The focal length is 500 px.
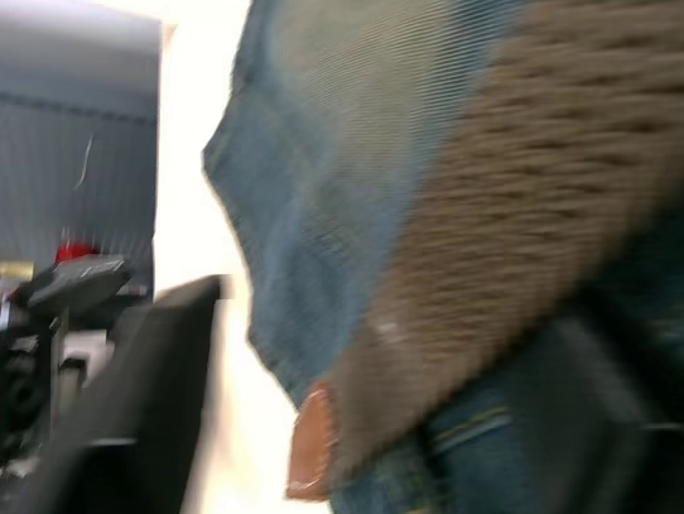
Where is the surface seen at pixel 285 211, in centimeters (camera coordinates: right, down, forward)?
(-2.3, -1.9, 19.9)

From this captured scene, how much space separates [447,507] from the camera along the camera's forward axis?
0.337 feet

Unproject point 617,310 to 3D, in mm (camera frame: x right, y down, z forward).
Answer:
(43, 8, 75)

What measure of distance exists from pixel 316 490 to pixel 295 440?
1.8cm

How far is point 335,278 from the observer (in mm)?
158

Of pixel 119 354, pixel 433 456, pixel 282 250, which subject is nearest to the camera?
pixel 119 354

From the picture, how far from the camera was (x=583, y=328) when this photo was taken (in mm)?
73

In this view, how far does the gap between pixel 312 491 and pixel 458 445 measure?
61mm

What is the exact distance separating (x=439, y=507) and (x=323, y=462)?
0.137ft

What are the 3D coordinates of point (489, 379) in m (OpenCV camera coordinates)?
(0.026, 0.022, 0.086)

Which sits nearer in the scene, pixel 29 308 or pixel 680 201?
pixel 680 201

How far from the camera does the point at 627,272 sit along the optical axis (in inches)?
2.96

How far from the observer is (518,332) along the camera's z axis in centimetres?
7.9

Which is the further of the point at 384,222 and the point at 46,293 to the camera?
the point at 46,293

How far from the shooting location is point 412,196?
11.2 cm

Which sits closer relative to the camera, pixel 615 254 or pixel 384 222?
pixel 615 254

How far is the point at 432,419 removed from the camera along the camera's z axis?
10.1cm

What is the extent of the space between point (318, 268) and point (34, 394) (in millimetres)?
158

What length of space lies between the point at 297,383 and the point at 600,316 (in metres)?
0.13

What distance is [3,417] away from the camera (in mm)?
218

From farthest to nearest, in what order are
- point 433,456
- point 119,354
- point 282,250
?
1. point 282,250
2. point 433,456
3. point 119,354

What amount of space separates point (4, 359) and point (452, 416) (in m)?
0.22

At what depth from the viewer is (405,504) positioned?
11.0cm
